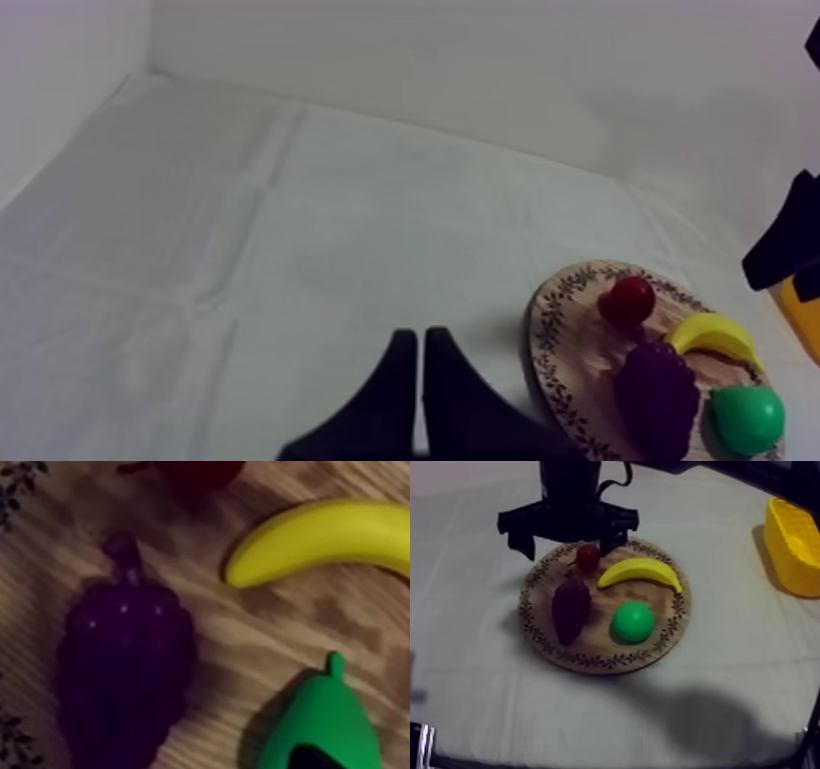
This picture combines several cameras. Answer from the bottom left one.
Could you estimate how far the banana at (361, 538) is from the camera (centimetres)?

25.1 centimetres.

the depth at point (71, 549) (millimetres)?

279 millimetres.

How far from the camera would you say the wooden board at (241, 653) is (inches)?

11.3 inches.

